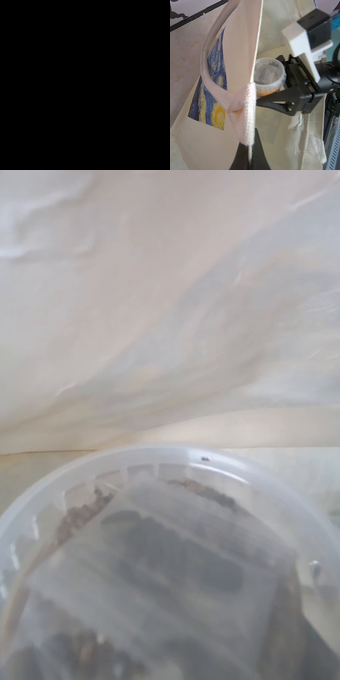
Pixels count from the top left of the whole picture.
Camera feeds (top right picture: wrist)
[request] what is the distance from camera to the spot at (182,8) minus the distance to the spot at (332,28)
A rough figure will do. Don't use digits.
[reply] Twenty-five centimetres.
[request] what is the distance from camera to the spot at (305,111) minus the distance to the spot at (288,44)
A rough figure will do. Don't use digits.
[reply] Seven centimetres.
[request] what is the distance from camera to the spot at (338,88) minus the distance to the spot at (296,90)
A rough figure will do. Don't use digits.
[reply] Three centimetres.
